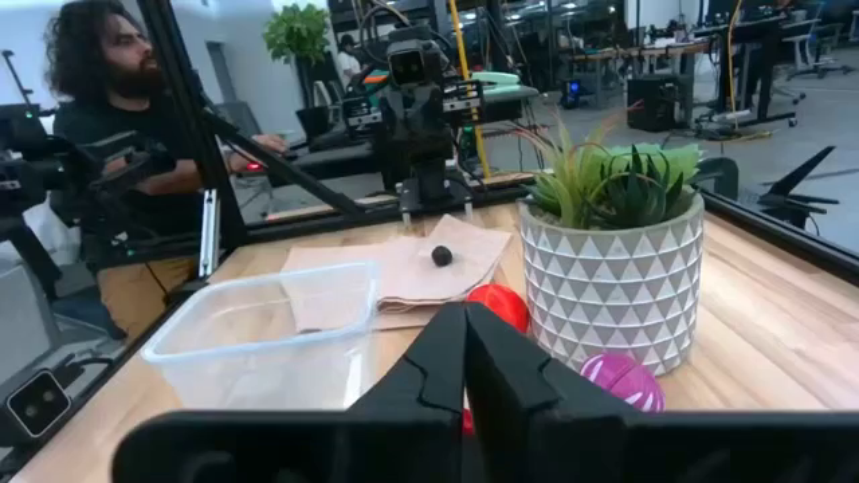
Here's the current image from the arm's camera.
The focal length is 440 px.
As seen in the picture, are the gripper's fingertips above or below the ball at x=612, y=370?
above
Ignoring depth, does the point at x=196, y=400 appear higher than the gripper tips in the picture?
no
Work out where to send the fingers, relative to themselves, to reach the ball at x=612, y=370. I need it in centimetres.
right 11.0 cm; down 11.8 cm; forward 14.0 cm
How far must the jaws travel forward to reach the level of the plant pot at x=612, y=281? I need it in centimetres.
16.9 cm
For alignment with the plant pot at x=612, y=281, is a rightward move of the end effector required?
yes
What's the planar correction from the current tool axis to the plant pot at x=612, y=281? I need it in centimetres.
right 11.4 cm; down 6.8 cm
